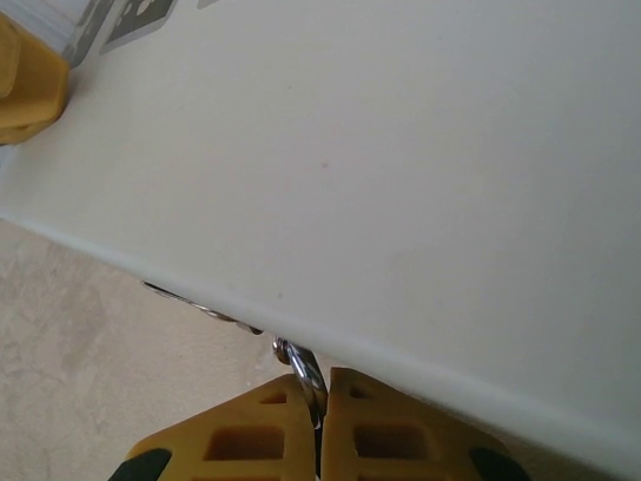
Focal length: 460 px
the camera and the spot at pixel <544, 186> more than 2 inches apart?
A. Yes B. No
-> B
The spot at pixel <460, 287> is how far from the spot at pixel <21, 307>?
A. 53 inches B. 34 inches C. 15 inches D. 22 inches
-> C
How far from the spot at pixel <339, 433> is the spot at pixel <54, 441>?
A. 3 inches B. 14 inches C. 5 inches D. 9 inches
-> D
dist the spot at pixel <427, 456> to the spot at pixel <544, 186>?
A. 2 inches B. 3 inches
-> A
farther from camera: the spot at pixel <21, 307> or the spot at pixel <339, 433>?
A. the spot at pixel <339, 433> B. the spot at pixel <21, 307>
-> B
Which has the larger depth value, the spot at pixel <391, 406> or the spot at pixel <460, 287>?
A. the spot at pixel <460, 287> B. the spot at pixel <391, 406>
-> B
